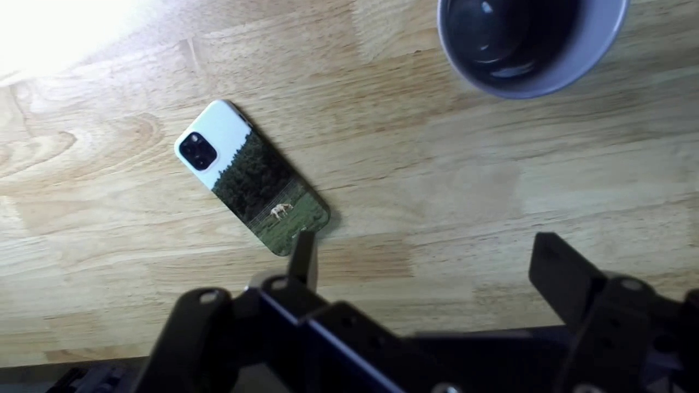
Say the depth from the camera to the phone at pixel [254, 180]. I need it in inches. 14.5 inches
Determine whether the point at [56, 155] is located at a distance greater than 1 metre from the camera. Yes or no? no
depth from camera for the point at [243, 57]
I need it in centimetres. 33.9 centimetres
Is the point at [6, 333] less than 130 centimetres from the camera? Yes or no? yes
